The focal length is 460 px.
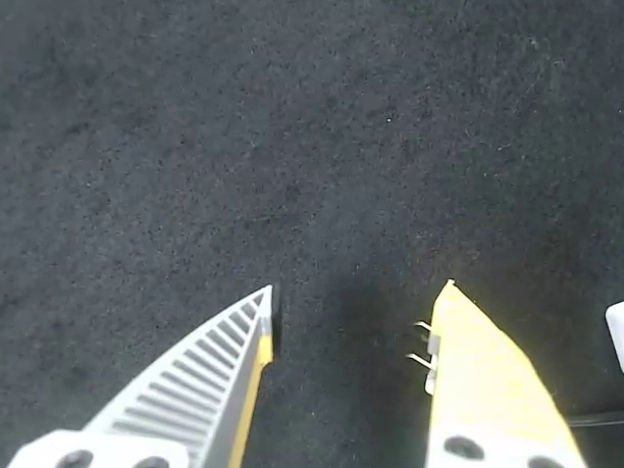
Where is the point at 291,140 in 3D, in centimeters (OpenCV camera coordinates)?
(-0.8, -3.5, 17.1)

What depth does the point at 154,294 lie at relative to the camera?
168 millimetres

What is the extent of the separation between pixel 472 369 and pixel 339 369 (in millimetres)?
89

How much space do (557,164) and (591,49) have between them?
0.046 metres

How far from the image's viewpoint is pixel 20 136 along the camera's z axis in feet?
0.537

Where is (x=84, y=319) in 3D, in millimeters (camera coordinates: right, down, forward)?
(-82, 31, 167)

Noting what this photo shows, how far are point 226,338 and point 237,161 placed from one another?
81 millimetres

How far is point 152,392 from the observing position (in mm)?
89

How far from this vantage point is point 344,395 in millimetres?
174

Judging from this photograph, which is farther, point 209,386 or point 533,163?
point 533,163

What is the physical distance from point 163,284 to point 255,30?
99 mm

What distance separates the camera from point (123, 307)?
16.8cm

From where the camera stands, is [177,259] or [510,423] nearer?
[510,423]

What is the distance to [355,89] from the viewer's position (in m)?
0.172

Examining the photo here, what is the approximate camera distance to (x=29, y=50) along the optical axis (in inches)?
6.42

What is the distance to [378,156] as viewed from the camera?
0.173 meters

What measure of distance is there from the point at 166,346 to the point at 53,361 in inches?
1.59

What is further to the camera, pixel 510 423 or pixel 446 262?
pixel 446 262

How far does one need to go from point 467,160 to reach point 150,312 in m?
0.130

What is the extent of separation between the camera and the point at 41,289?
16.5cm

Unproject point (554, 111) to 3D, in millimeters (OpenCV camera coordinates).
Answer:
(92, -46, 178)
